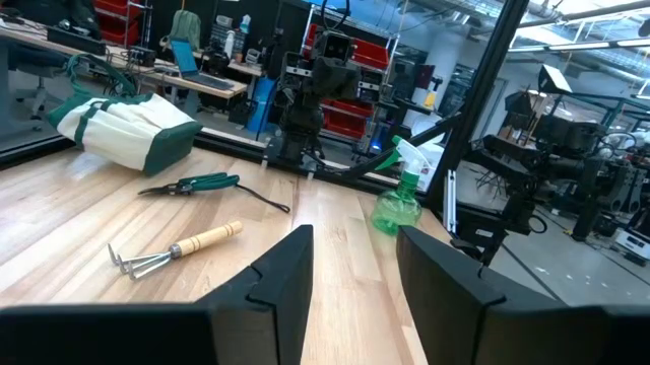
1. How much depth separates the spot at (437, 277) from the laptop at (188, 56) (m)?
About 2.04 m
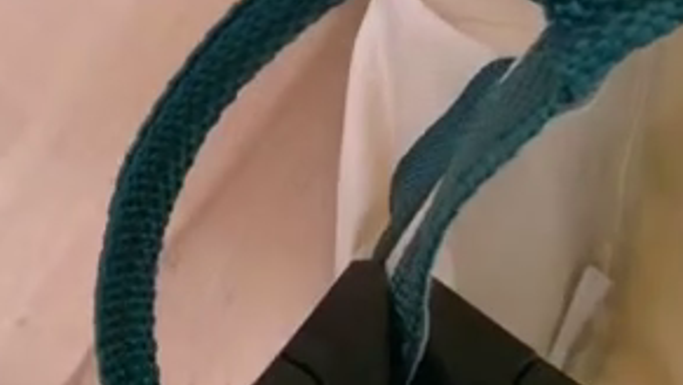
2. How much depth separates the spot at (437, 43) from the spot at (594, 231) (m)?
About 0.03 m
